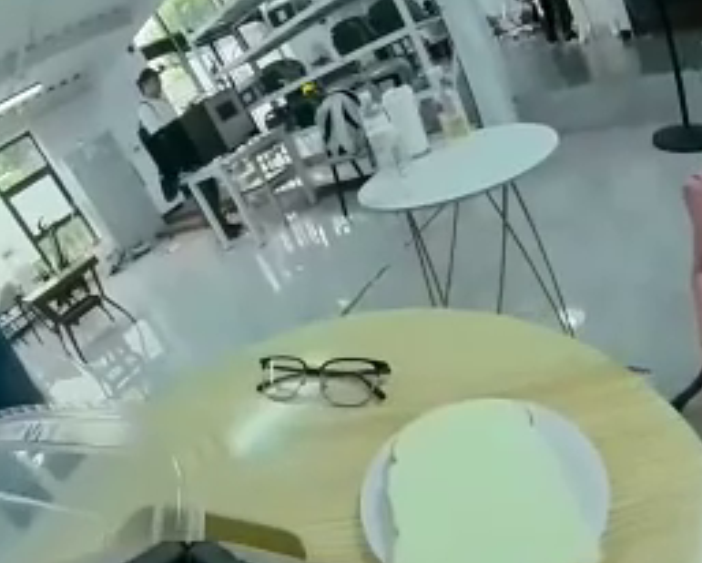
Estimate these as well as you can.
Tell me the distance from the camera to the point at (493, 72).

It's about 3.00 m away.

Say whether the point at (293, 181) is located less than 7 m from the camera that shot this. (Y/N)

Y

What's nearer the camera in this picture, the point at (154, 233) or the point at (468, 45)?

I'd say the point at (468, 45).

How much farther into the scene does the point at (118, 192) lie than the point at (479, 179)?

The gap is 3.75 m.

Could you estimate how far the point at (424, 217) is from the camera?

2.69 m or so.

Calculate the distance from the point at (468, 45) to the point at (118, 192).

That's roughly 4.16 m.

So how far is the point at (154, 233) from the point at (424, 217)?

Around 3.78 m, point to point.

